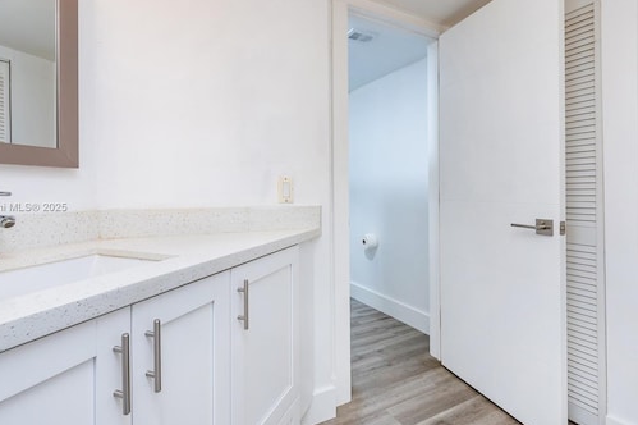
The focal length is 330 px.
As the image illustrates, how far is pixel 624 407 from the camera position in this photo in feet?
4.68

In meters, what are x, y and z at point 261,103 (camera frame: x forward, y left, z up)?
(1.52, 0.27, 0.51)

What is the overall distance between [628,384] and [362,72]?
2.68 m

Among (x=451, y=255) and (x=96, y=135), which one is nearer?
(x=96, y=135)

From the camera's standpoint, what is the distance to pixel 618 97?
4.66ft

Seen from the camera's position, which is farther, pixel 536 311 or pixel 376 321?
pixel 376 321

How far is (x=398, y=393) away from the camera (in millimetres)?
1858

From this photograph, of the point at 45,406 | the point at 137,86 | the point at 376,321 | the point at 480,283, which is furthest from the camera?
the point at 376,321

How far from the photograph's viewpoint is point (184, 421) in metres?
0.77

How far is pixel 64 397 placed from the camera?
53cm

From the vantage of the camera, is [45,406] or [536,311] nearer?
[45,406]

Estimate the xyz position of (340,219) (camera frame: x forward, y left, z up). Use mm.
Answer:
(1761, -112, -36)

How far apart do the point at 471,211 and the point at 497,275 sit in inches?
14.3

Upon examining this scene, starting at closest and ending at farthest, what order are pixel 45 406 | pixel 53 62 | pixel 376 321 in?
pixel 45 406
pixel 53 62
pixel 376 321

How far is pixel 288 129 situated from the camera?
5.22 ft

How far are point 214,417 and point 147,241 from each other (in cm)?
64

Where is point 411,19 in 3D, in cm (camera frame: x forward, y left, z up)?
(200, -55, 116)

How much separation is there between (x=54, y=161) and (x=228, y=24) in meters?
0.89

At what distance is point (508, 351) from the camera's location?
65.6 inches

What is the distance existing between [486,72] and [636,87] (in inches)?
23.6

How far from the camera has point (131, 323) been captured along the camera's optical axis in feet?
2.05

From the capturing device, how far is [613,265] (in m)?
1.45

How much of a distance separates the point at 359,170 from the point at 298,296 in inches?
91.2
